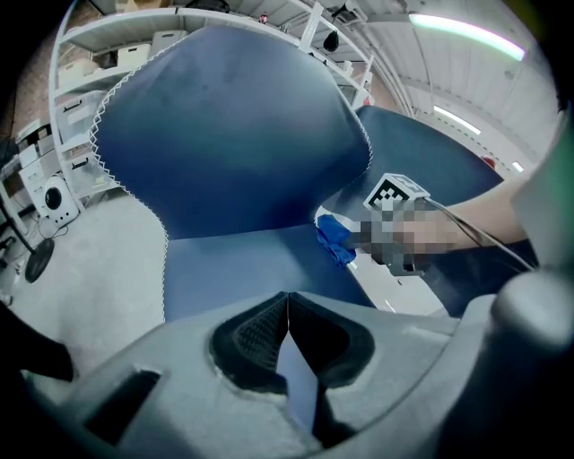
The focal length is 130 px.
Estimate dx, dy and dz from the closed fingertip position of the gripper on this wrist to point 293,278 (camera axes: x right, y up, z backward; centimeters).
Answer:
(0.6, -4.6, -14.2)

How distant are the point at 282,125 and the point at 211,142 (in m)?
0.111

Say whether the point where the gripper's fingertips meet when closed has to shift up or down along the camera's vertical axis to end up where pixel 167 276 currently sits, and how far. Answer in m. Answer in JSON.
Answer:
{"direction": "down", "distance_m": 0.033}

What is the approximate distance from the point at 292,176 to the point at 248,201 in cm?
9.6

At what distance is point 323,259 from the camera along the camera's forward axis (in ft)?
0.994

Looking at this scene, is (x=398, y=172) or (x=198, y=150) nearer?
(x=198, y=150)

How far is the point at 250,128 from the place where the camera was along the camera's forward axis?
0.545 ft

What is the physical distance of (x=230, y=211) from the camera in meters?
0.243

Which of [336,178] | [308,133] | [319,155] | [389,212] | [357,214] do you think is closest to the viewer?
[389,212]

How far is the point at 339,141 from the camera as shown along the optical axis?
22.9cm

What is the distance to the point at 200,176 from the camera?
17.2 centimetres

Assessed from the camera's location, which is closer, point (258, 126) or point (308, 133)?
point (258, 126)

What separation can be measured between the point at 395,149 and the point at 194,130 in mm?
394

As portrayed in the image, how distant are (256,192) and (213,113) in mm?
144

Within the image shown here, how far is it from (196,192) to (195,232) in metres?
0.096

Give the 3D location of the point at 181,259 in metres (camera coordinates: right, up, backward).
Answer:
(-0.195, -0.060, -0.212)

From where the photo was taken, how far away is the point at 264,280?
235 millimetres

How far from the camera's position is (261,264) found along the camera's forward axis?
25.7 centimetres

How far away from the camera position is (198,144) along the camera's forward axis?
0.472 feet

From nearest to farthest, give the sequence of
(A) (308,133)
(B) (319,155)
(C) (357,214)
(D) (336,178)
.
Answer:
(A) (308,133) < (B) (319,155) < (D) (336,178) < (C) (357,214)

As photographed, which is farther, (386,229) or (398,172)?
(398,172)

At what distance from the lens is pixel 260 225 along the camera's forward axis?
0.998 ft

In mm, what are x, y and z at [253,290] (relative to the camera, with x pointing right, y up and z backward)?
(-57, -109, -215)

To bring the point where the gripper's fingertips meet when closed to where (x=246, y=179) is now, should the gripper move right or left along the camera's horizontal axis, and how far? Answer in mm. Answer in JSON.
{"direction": "left", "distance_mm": 75}

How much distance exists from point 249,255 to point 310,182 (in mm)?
196

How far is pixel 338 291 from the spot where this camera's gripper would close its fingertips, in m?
0.195

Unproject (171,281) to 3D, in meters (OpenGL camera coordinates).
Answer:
(-0.197, -0.092, -0.181)
